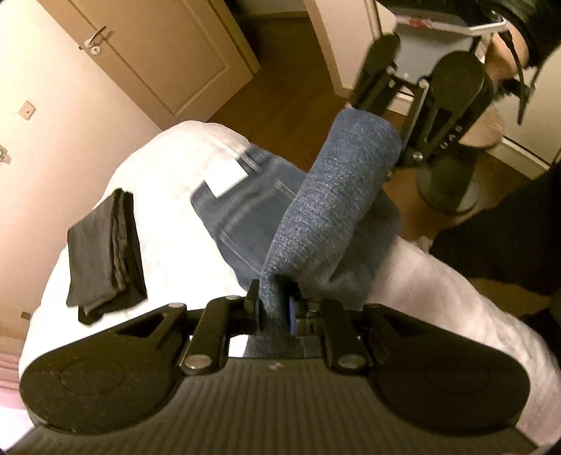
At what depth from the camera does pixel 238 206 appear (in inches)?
17.78

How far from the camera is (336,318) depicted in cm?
8.8

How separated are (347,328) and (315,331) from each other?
19mm

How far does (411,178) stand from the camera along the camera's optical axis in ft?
3.412

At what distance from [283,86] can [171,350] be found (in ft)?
5.798

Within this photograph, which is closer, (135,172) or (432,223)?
(135,172)

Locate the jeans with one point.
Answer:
(337, 196)

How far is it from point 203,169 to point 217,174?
0.087m

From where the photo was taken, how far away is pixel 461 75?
0.372ft

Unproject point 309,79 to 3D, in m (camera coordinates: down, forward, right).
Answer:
(-0.998, 1.469, 0.177)

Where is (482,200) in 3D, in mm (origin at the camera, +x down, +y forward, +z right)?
(-143, 902, 896)

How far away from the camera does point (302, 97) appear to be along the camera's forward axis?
142.0cm

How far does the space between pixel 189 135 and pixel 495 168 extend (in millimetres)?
1311

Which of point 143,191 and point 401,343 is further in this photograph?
point 143,191

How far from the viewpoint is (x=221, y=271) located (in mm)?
450

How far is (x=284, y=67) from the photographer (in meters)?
1.613

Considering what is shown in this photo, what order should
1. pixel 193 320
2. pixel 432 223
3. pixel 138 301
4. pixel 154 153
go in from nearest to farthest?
pixel 193 320 < pixel 138 301 < pixel 154 153 < pixel 432 223

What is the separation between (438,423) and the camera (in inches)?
1.41
